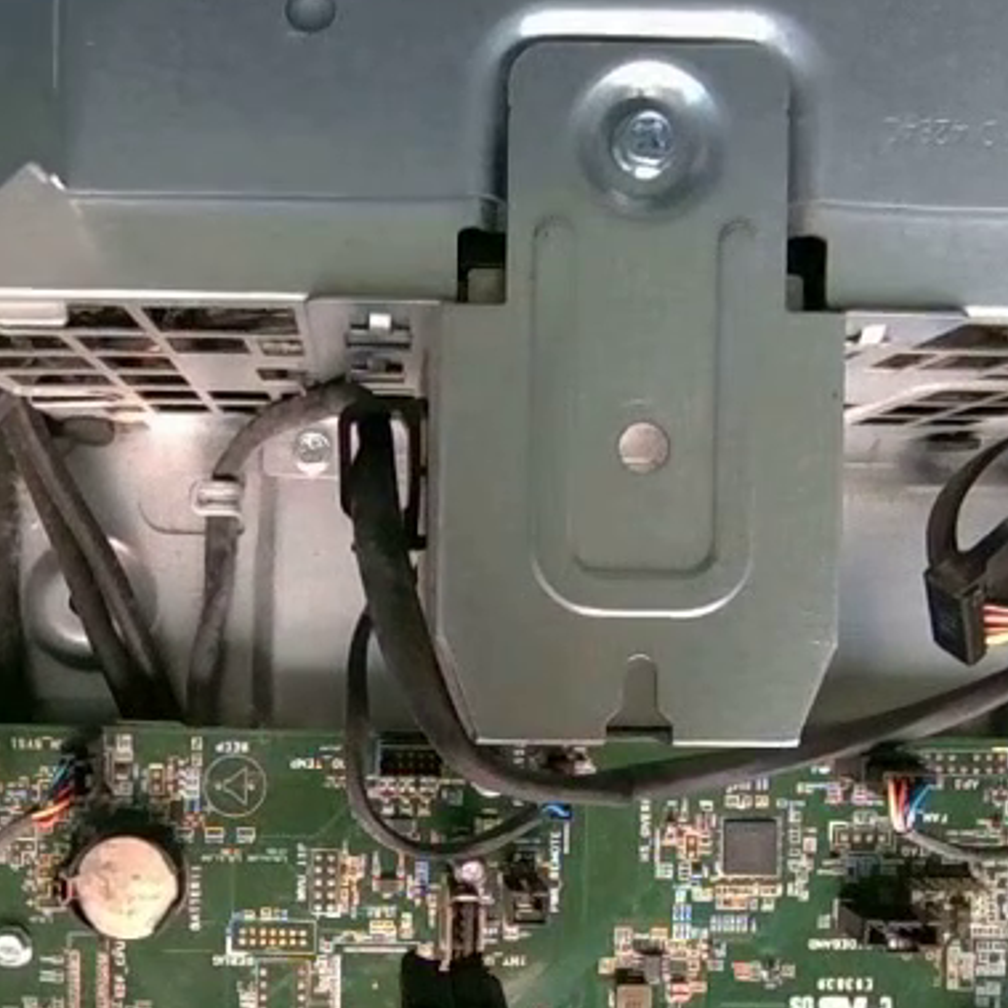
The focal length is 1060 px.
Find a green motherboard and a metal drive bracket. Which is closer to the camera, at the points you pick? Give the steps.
Green motherboard: at (748, 937), depth ~ 21.2 cm
Metal drive bracket: at (634, 418), depth ~ 12.6 cm
Compare the depths: 12.6 < 21.2
Closer to the camera: metal drive bracket
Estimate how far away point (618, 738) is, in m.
0.13
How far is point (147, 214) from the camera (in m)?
0.13
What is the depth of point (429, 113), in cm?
12.6
